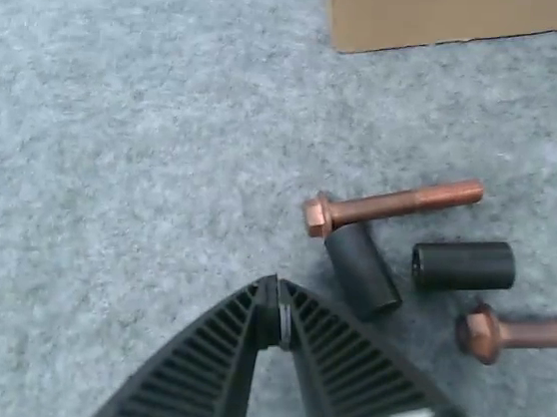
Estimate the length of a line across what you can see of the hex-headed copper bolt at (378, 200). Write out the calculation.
Physical span ≈ 7.4 cm
Edges: (304, 218), (475, 179)
Span in pixels = √((475 − 304)² + (218 − 179)²) = 175 px
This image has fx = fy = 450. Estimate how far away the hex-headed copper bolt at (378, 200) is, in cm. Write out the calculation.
Distance from the camera = focal length × physical span / span in pixels = 450 × 7.4 / 175 = 19.0 cm
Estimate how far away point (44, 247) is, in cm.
19.6
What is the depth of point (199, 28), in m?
0.25
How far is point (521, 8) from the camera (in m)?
0.22
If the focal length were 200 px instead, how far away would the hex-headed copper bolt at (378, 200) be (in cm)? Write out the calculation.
Distance from the camera = focal length × physical span / span in pixels = 200 × 7.4 / 175 = 8.5 cm
